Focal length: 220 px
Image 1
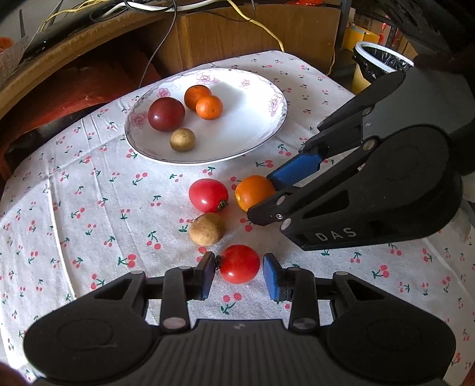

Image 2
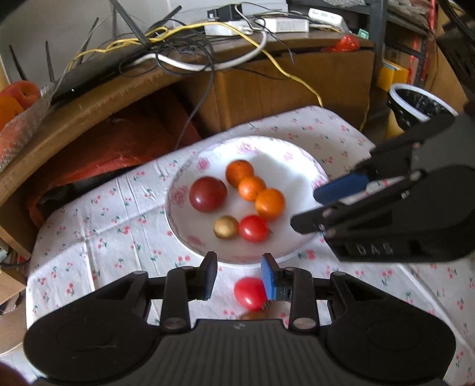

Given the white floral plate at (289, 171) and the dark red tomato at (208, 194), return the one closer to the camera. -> the dark red tomato
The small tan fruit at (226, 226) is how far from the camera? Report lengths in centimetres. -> ~21.6 cm
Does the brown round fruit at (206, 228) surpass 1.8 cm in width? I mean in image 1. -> yes
